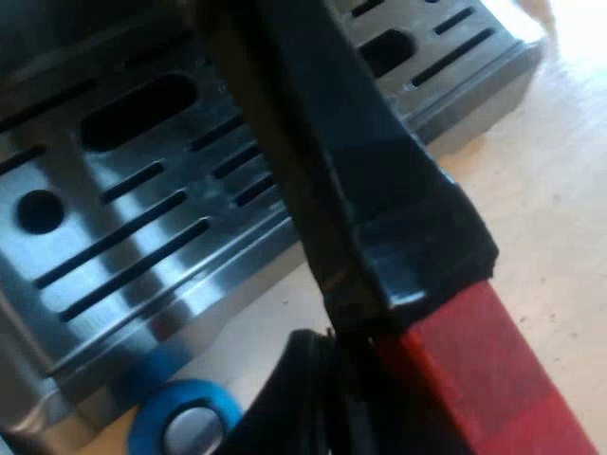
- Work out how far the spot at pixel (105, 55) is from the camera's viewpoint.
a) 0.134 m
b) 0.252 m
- b
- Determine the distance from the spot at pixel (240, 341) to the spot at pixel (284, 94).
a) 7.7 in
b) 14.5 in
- a
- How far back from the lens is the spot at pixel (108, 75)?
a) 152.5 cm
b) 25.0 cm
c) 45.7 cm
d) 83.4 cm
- b
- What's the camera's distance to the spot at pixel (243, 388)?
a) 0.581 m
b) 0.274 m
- b
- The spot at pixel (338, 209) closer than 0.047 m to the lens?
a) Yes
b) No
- b
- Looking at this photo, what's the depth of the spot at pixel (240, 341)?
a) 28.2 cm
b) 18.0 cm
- a
